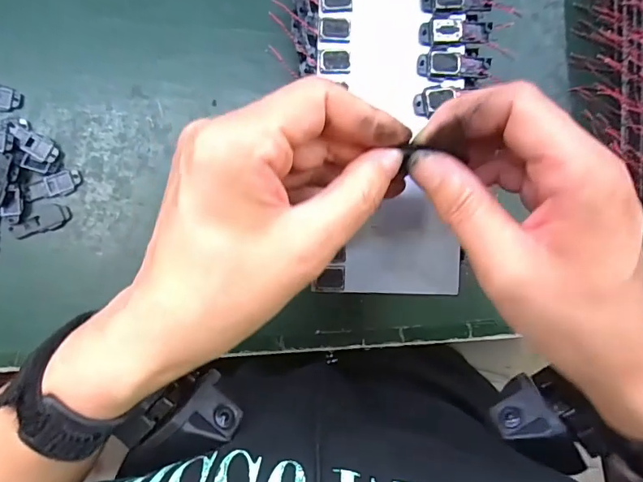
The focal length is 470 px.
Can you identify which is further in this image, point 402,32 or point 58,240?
point 58,240

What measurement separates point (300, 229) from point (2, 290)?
10.26 inches

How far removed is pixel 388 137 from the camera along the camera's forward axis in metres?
0.186

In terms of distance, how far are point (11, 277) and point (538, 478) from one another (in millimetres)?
336

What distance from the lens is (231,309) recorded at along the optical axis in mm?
168

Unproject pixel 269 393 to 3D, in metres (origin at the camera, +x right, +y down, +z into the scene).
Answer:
(-0.030, 0.088, 0.273)

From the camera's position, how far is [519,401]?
0.765 ft

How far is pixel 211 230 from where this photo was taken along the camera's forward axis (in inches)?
6.31

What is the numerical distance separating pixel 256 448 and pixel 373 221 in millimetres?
127

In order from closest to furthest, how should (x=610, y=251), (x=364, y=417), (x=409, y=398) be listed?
(x=610, y=251) < (x=364, y=417) < (x=409, y=398)

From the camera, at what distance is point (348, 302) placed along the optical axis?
33.6 cm

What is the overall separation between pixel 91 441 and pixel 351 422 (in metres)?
0.124

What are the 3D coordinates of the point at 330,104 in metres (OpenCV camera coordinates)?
(0.003, -0.050, 0.173)

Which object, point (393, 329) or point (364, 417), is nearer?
point (364, 417)

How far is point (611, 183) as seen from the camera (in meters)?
0.166

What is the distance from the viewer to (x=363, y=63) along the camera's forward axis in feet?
0.841

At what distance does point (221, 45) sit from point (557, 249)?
263 mm

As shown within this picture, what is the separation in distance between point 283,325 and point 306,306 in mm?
21

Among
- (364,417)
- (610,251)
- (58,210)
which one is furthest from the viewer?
(58,210)

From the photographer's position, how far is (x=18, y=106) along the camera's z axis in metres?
0.323

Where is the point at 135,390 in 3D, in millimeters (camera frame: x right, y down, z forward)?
(-71, 57, 179)

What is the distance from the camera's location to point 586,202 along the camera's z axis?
16.7 centimetres
